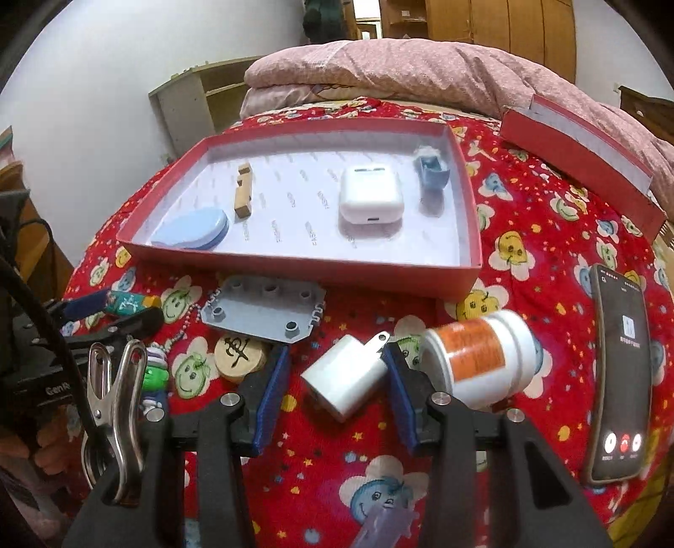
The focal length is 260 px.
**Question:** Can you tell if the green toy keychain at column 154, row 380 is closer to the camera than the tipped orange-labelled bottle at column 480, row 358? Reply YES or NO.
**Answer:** NO

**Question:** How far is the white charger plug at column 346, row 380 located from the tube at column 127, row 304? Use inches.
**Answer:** 7.0

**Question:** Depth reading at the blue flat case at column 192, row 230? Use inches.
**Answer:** 7.0

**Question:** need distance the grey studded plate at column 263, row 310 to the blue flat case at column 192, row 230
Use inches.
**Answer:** 4.0

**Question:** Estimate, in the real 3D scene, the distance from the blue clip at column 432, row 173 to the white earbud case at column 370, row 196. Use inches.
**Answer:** 1.9

